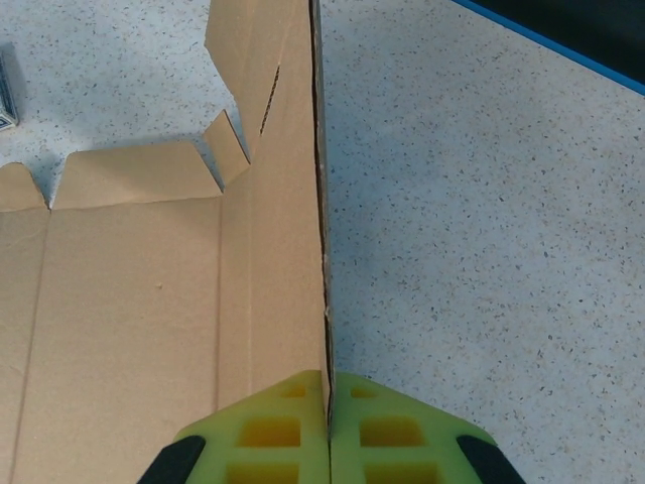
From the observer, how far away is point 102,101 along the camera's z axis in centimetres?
36.8

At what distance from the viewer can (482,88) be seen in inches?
14.23

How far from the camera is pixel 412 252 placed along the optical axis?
1.066ft

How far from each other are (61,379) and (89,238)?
4.43 inches

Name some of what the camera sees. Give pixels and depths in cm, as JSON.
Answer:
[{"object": "table", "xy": [485, 202], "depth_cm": 33.4}, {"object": "box", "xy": [151, 303], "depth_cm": 31.3}]

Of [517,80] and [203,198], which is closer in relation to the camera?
[203,198]

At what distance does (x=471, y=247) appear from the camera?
12.78 inches

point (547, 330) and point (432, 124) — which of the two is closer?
point (547, 330)

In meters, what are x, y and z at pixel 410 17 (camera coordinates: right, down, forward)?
(0.085, -0.223, 0.383)

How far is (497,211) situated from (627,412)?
0.178 m

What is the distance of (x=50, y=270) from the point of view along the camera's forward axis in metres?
0.321

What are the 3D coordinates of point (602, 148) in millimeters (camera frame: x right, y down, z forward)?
(245, -86, 344)

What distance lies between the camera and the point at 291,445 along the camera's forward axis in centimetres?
7.0

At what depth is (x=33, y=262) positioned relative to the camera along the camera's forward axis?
1.059 ft

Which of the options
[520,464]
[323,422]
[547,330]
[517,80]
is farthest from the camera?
[517,80]

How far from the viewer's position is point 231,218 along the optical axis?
32.5cm

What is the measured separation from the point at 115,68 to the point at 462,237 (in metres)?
0.359

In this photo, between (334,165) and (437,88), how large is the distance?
0.124 meters
